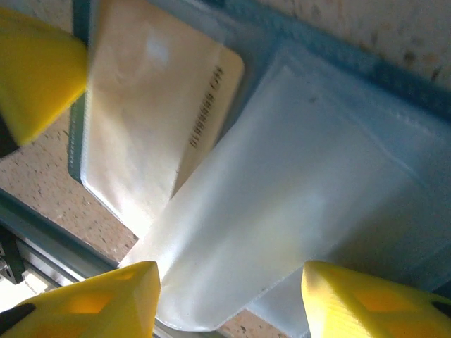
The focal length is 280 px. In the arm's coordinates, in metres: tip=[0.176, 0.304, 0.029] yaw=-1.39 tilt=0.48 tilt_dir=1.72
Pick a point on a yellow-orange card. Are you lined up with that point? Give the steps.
Yellow-orange card: pixel (151, 120)
Where the gripper would land: (243, 255)
Offset right in the image ≈ -0.034 m
Offset up in the image ≈ 0.048 m
Image right, in the arm's axes = (cos(yaw), sin(yaw)) = (cos(-1.39), sin(-1.39)) = (0.180, -0.984)
Image up, in the arm's axes = (-sin(yaw), cos(yaw)) = (0.984, 0.180)
Move = offset right × image right + offset up × image up = -0.034 × (0.180, -0.984) + 0.048 × (0.984, 0.180) = (0.041, 0.042) m
Target = tip + move = (0.176, 0.304) + (0.041, 0.042) = (0.217, 0.346) m
Length of the move = √(0.041² + 0.042²) = 0.059 m
Lined up (within 0.02 m)? 0.059 ≥ 0.02, so no
